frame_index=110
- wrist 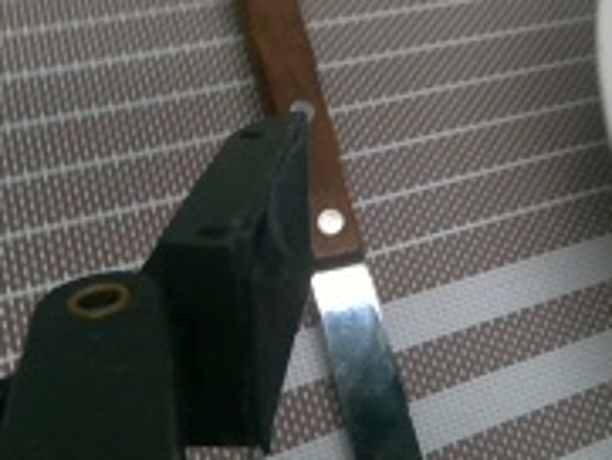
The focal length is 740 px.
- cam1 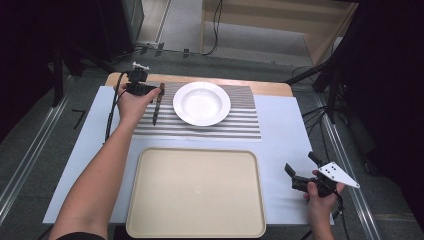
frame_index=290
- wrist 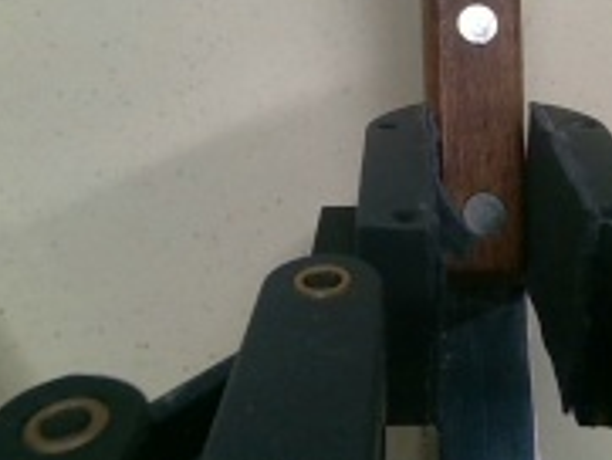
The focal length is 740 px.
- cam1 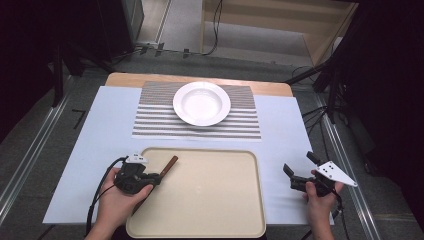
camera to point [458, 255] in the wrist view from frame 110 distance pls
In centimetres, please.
~18.0 cm.
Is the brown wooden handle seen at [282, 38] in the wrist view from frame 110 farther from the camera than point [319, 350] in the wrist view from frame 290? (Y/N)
Y.
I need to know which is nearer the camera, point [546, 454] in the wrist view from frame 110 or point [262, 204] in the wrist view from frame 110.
Point [262, 204] in the wrist view from frame 110.
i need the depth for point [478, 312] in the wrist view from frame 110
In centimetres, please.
~17.6 cm.
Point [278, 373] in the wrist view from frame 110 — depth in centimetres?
~9.0 cm.
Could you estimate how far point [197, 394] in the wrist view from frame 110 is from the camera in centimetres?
~8.3 cm.
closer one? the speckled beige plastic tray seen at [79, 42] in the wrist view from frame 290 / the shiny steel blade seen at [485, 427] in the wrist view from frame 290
The shiny steel blade.
